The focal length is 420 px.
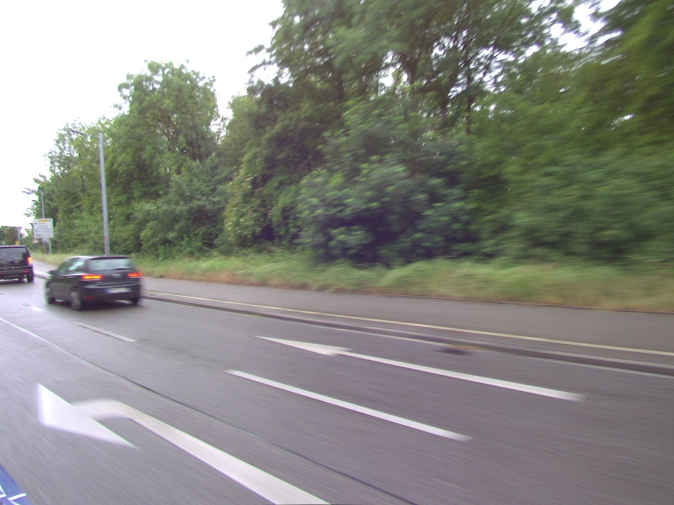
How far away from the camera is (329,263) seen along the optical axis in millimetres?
14520

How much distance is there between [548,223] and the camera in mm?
10095

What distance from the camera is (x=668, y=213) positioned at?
28.7 feet

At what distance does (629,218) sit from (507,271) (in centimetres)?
258

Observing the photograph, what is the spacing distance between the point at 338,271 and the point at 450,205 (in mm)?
3858

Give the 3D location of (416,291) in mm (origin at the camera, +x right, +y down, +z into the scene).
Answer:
(1974, 962, 10622)

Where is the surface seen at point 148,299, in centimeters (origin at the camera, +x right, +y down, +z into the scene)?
(-494, 118, 1074)

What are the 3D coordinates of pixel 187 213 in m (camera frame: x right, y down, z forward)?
(-8.34, -2.14, 22.98)

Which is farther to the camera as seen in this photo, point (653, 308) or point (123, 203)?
point (123, 203)

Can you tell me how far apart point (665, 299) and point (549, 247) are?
368cm

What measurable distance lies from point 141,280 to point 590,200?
11.1 m

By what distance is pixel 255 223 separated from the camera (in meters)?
20.2

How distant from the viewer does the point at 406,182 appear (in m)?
11.9

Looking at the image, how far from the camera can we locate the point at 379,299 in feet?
35.4

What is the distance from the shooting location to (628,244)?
29.5ft

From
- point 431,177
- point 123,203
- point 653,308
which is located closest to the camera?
point 653,308

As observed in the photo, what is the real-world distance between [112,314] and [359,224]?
24.2 feet

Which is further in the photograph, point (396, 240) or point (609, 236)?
point (396, 240)

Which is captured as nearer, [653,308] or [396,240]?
[653,308]

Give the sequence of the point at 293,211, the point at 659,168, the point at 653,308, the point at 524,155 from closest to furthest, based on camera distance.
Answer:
the point at 653,308, the point at 659,168, the point at 524,155, the point at 293,211

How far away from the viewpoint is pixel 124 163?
3094cm

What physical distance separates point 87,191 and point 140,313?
51349 mm

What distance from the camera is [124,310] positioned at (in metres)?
11.4
